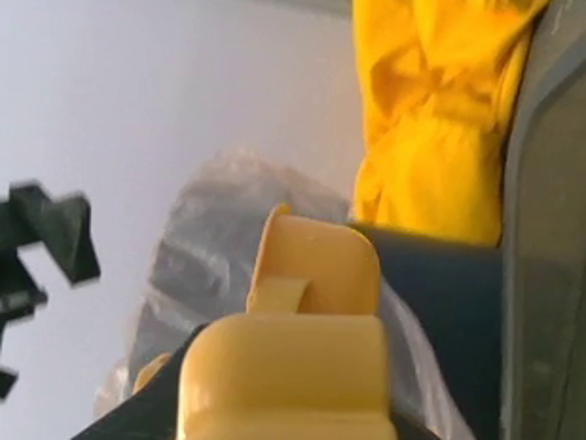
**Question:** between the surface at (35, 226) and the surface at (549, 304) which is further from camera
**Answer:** The surface at (35, 226).

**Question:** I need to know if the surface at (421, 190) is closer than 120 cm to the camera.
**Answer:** Yep.

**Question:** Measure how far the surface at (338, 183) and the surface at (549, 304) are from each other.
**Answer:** 68.3 cm.

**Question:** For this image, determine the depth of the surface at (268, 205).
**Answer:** 43.9 cm.

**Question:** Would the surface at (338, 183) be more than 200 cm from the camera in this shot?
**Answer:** Nope.

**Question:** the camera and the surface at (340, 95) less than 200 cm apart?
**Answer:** Yep.

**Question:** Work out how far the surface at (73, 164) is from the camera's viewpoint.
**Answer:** 100.7 cm.

